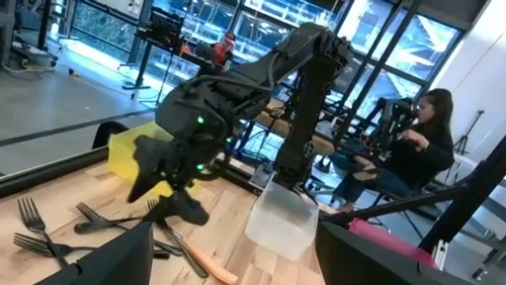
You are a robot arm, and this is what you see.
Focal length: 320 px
**Question:** Using the camera on the wrist, should the hand be nudged up or down to point right at the orange handle located at <216, 270>?
**Answer:** Down

**Question:** What side-to-side motion aligns the claw with the dark fork located at <30, 216>?
**Answer:** Left by 254 mm

**Question:** Please estimate how far the dark fork located at <30, 216> lies ahead of the gripper tips along its pointing axis.
**Answer:** About 299 mm

